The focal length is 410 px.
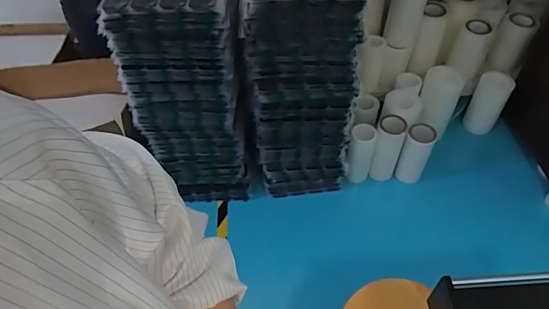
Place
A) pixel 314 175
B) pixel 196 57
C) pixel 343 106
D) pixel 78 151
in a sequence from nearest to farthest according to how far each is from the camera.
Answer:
pixel 78 151, pixel 196 57, pixel 343 106, pixel 314 175

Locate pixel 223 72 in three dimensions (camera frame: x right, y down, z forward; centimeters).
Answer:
(-14.4, -22.9, 114.0)

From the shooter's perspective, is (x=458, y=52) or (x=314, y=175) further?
(x=458, y=52)

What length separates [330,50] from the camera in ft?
3.67

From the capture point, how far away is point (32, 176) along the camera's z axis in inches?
6.38

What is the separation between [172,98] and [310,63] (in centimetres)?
43.9

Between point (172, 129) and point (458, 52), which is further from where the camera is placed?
point (458, 52)

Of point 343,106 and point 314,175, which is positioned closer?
point 343,106

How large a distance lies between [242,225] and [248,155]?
10.97 inches

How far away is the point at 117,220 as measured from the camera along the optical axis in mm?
202

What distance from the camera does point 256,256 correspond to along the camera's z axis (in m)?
1.55

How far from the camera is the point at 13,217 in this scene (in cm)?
16.0

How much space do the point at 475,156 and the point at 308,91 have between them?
1.06 meters

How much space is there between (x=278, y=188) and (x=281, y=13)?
802 millimetres

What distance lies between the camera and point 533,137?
67.47 inches

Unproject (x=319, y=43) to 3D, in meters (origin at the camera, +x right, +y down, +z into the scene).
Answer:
(0.122, -0.301, 1.101)

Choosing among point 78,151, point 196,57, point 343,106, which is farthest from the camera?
point 343,106

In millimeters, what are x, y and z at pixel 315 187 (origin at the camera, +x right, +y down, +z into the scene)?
(167, 134, 1657)

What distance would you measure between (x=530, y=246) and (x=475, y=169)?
39.2 centimetres

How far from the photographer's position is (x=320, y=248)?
1549 mm

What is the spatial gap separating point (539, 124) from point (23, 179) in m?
1.96

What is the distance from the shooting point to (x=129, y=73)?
119.6cm

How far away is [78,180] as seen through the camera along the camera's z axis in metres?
0.19
